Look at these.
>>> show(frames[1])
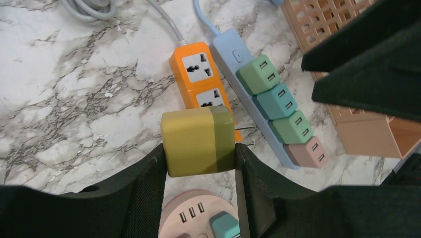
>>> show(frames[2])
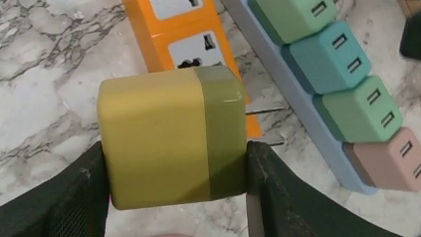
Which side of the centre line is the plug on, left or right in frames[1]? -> Right
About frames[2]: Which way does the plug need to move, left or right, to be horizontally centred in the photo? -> Left
